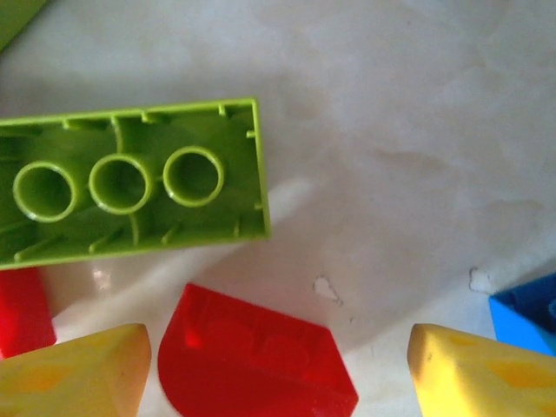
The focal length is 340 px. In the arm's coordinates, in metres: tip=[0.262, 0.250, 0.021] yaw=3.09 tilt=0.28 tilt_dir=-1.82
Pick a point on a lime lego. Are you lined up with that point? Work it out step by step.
Lime lego: at (131, 182)
Spot straight below the gripper: (280, 341)
Error right in the picture ≈ -0.039 m
Error up in the picture ≈ 0.043 m
Picture right, in the arm's axes = (cos(yaw), sin(yaw)) = (cos(3.09), sin(3.09)) = (-0.999, 0.052)
Picture up, in the arm's axes = (-sin(yaw), cos(yaw)) = (-0.052, -0.999)
Move = error right × picture right + error up × picture up = -0.039 × (-0.999, 0.052) + 0.043 × (-0.052, -0.999) = (0.037, -0.045) m
Target = tip + move = (0.262, 0.250) + (0.037, -0.045) = (0.299, 0.205) m
Distance to move = √(0.037² + (-0.045)²) = 0.058 m
Lined up (within 0.02 m)? 0.058 ≥ 0.02, so no
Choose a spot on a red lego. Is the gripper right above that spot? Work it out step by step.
Red lego: at (261, 369)
Spot straight below the gripper: (280, 341)
Error right in the picture ≈ -0.005 m
Error up in the picture ≈ 0.002 m
Picture right, in the arm's axes = (cos(yaw), sin(yaw)) = (cos(3.09), sin(3.09)) = (-0.999, 0.052)
Picture up, in the arm's axes = (-sin(yaw), cos(yaw)) = (-0.052, -0.999)
Move = error right × picture right + error up × picture up = -0.005 × (-0.999, 0.052) + 0.002 × (-0.052, -0.999) = (0.005, -0.002) m
Target = tip + move = (0.262, 0.250) + (0.005, -0.002) = (0.267, 0.248) m
Distance to move = √(0.005² + (-0.002)²) = 0.005 m
Lined up (within 0.02 m)? 0.005 < 0.02, so yes
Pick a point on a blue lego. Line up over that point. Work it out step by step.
Blue lego: at (526, 317)
Spot straight below the gripper: (280, 341)
Error right in the picture ≈ 0.073 m
Error up in the picture ≈ 0.004 m
Picture right, in the arm's axes = (cos(yaw), sin(yaw)) = (cos(3.09), sin(3.09)) = (-0.999, 0.052)
Picture up, in the arm's axes = (-sin(yaw), cos(yaw)) = (-0.052, -0.999)
Move = error right × picture right + error up × picture up = 0.073 × (-0.999, 0.052) + 0.004 × (-0.052, -0.999) = (-0.073, 0.000) m
Target = tip + move = (0.262, 0.250) + (-0.073, 0.000) = (0.189, 0.250) m
Distance to move = √((-0.073)² + 0.000²) = 0.073 m
Lined up before the move (within 0.02 m)? 0.073 ≥ 0.02, so no
